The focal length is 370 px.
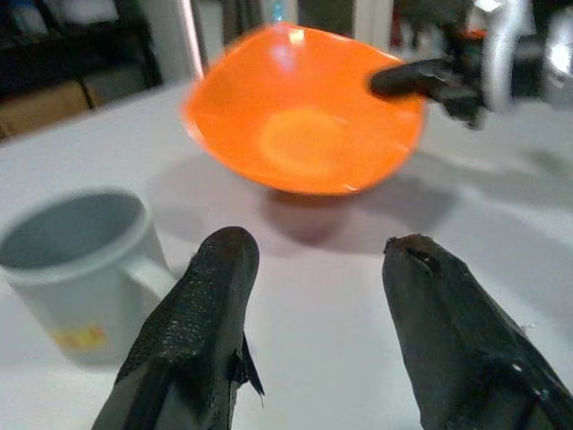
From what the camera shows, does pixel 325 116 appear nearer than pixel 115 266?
No

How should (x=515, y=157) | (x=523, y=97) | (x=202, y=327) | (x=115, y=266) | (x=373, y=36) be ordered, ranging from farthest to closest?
1. (x=373, y=36)
2. (x=515, y=157)
3. (x=523, y=97)
4. (x=115, y=266)
5. (x=202, y=327)

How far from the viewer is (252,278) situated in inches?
3.60

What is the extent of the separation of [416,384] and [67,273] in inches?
6.36

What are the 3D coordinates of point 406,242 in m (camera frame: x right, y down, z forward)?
(0.028, 0.006, 0.086)

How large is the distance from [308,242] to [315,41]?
0.220 meters

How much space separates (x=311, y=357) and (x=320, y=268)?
0.235 feet

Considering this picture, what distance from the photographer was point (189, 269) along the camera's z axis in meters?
0.072

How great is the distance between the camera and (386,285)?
10.2 centimetres

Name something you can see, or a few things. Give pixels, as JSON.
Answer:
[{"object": "mug", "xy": [77, 259]}]

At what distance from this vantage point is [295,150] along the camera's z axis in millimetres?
336

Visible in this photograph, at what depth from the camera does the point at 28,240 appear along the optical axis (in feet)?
0.660

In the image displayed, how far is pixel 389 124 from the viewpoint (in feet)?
1.033

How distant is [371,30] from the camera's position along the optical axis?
3.793 ft

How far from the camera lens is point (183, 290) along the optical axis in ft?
0.217

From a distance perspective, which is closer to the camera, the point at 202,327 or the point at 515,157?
the point at 202,327

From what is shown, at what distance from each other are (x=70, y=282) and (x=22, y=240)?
0.172 ft

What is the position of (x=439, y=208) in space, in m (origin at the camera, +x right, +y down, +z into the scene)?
(0.125, -0.005, 0.303)
